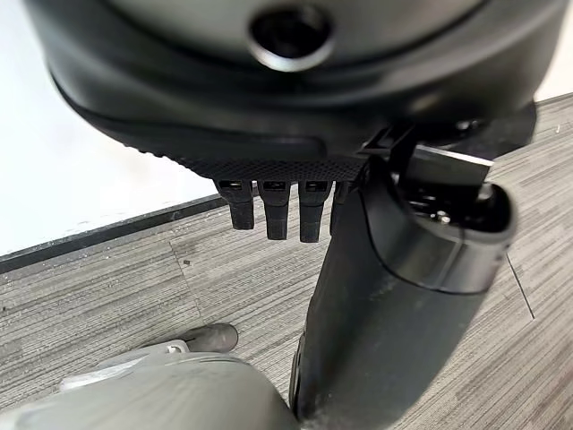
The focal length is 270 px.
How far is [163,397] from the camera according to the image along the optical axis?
0.272ft

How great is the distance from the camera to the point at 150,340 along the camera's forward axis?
0.501 meters

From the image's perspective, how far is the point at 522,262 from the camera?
2.770ft

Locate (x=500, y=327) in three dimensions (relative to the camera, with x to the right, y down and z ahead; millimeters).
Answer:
(557, 282, 750)

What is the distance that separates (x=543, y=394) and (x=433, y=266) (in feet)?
3.550

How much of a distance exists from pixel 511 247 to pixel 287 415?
99.9cm

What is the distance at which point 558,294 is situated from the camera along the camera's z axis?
880mm

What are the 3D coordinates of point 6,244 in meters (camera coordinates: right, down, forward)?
(-0.454, 0.029, 0.415)

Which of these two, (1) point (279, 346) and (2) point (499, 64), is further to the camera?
(1) point (279, 346)

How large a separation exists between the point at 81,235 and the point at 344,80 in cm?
54.8

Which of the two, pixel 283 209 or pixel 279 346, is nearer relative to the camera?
pixel 283 209

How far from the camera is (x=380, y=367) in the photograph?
0.065 m

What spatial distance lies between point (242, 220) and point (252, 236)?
1.452 feet

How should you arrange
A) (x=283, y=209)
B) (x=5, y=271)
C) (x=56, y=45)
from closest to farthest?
(x=56, y=45) → (x=283, y=209) → (x=5, y=271)

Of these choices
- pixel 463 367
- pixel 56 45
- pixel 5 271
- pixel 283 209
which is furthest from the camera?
pixel 463 367

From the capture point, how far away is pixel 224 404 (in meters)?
0.084

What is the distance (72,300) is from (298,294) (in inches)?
16.34

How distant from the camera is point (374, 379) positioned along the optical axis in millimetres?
67

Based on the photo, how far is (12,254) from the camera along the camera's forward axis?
1.470 ft

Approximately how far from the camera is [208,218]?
1.866 feet

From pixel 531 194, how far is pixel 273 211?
44.56 inches

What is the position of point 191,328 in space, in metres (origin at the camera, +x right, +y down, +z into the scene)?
(-0.208, 0.197, 0.523)

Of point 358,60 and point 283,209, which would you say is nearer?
point 358,60
